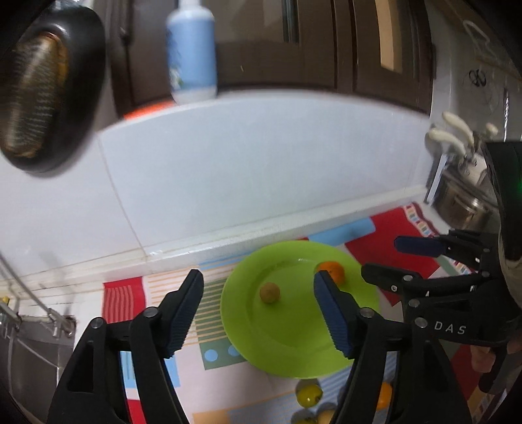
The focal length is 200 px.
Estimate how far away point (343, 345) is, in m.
0.07
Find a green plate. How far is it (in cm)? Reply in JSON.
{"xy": [283, 337], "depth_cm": 22.0}
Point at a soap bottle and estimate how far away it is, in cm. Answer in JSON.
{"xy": [196, 89], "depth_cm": 18.6}
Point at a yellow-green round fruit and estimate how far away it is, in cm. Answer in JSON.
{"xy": [269, 292], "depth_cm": 25.2}
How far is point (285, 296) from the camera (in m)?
0.27
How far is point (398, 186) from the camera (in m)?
0.39
